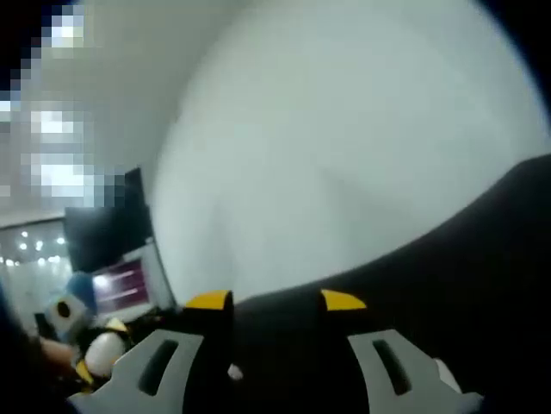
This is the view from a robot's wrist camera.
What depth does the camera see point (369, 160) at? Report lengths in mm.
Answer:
430 millimeters
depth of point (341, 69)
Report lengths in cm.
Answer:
41.2 centimeters
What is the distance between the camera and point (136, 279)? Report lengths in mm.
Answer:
582 millimeters
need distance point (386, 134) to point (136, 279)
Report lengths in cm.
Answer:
104.8 centimeters
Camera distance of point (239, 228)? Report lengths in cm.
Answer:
83.7 centimeters
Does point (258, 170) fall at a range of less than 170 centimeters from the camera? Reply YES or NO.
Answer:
YES
